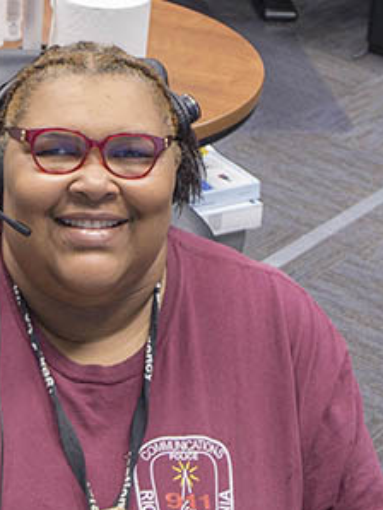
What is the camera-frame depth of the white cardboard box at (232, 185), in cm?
251.8
